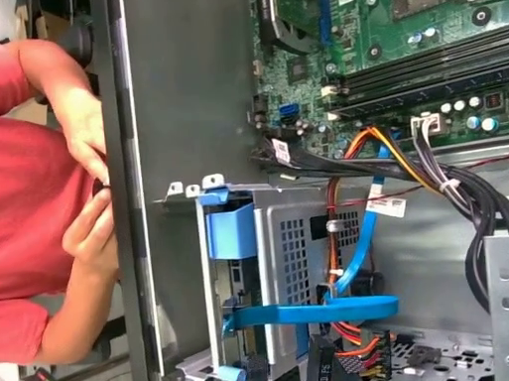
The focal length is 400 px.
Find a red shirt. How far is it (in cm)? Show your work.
Location: (16, 197)
Endpoints: (26, 82), (26, 362)
Span in the image = 362 - 82 = 280 px
True span ≈ 48.5 cm
Distance = focal length · true span / span in the image = 400 · 48.5 / 280 = 69.3 cm
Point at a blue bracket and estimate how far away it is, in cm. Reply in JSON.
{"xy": [231, 229], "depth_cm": 21.7}
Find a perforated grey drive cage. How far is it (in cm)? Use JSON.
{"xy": [294, 266], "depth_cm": 24.4}
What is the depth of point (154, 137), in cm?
26.6
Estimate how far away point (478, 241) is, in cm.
18.8
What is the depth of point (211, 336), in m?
0.239
